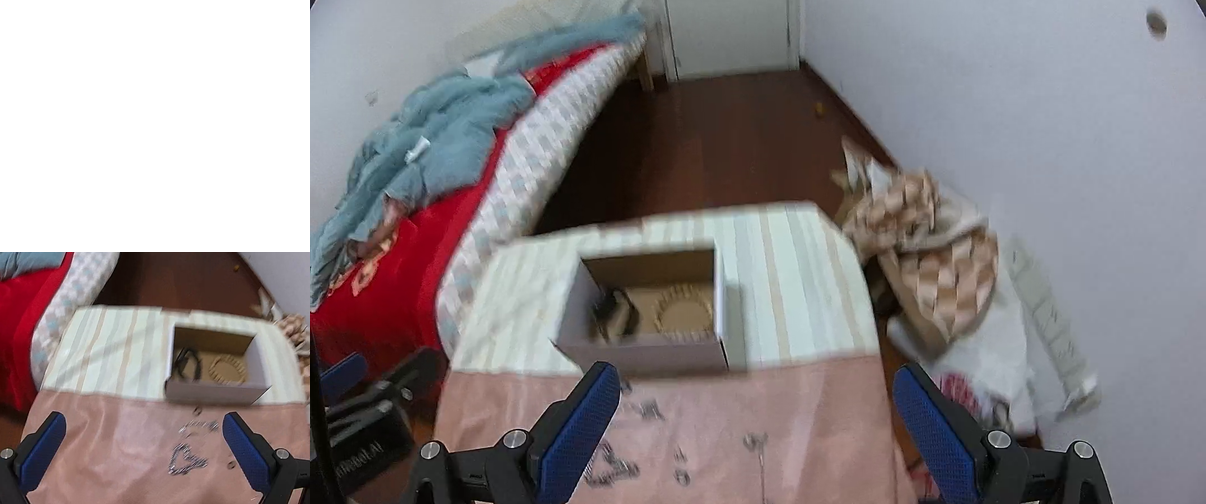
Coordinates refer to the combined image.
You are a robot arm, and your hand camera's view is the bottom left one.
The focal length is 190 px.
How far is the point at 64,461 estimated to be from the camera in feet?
0.888

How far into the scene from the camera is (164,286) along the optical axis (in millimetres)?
1230

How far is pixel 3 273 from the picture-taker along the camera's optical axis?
0.470 meters

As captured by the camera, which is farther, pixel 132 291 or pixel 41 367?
pixel 132 291

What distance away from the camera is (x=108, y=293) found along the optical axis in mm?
1172

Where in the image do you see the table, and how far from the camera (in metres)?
[111, 345], 0.393 metres

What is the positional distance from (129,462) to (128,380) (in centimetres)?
15.1

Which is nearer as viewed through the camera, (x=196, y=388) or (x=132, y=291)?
(x=196, y=388)

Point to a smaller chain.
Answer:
(201,426)

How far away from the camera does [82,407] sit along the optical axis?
1.060ft

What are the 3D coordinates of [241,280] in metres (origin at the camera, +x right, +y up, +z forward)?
(0.759, 0.805, 1.345)

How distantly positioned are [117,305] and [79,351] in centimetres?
83.2

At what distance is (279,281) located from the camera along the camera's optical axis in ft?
3.249

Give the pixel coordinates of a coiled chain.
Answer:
(185, 460)

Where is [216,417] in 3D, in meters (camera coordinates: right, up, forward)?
(0.109, -0.072, 0.325)

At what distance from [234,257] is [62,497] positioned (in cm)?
222.7

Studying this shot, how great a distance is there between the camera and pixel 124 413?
0.324 metres

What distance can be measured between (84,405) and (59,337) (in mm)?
196

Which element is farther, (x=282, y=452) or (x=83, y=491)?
(x=83, y=491)

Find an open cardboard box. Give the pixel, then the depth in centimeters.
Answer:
(216,392), 30.0 centimeters

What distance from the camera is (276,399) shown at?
341 mm
